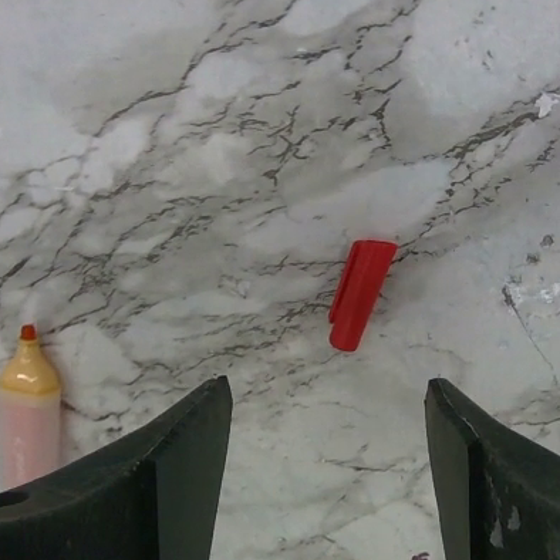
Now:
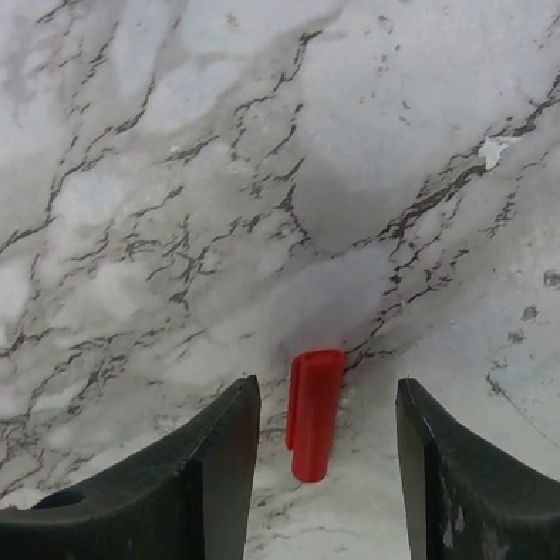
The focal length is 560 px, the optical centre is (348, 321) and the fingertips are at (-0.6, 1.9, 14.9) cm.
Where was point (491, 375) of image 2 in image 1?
[506, 288]
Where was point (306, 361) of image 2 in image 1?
[362, 248]
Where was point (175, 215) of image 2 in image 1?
[287, 104]
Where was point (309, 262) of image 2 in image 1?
[385, 164]
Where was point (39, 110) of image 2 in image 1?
out of view
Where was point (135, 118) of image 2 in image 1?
[277, 19]
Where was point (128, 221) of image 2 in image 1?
[247, 101]
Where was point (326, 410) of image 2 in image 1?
[369, 293]
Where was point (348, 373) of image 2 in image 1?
[394, 265]
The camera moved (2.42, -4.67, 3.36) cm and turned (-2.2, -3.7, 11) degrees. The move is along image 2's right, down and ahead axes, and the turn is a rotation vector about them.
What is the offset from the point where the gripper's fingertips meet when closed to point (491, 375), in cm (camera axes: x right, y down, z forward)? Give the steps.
In image 1: (506, 288)
Lens distortion: small
Corrected for the turn = (506, 288) rotated by (2.2, 3.7, -11) degrees = (535, 232)
Disparity in y = 232 - 375 = -143 px
Pixels from centre = 232 - 321 = -89 px
Depth = (focal length × move down - pixels from centre × move ahead) / disparity = (560 × (-4.67) - (-89) × 3.36) / (-143) = (-2615.2 - (-299.04)) / (-143) = -2316.16 / (-143) = 16.2 cm
Right of the camera = (x - centre x) × depth / focal length = (491 - 348) × 16.2 / 560 = 4.1 cm
Down from the camera = (y - centre y) × depth / focal length = (375 - 321) × 16.2 / 560 = 1.6 cm
From the fingertips = (right, down, depth) - fingertips = (4.1, 1.6, 16.2) - (-0.6, 1.9, 14.9) = (4.7, -0.3, 1.3) cm
If I closed now, would that point be between the fingertips? maybe
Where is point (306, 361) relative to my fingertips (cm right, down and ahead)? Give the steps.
In image 1: (362, 248)
Lens distortion: small
Corrected for the turn = (362, 248) rotated by (2.2, 3.7, -11) degrees = (382, 221)
Disparity in y = 221 - 361 = -140 px
Pixels from centre = 221 - 321 = -100 px
Depth = (focal length × move down - pixels from centre × move ahead) / disparity = (560 × (-4.67) - (-100) × 3.36) / (-140) = (-2615.2 - (-336)) / (-140) = -2279.2 / (-140) = 16.3 cm
Right of the camera = (x - centre x) × depth / focal length = (306 - 348) × 16.3 / 560 = -1.2 cm
Down from the camera = (y - centre y) × depth / focal length = (361 - 321) × 16.3 / 560 = 1.2 cm
From the fingertips = (right, down, depth) - fingertips = (-1.2, 1.2, 16.3) - (-0.6, 1.9, 14.9) = (-0.6, -0.7, 1.4) cm
If I closed now, would that point be between the fingertips? maybe
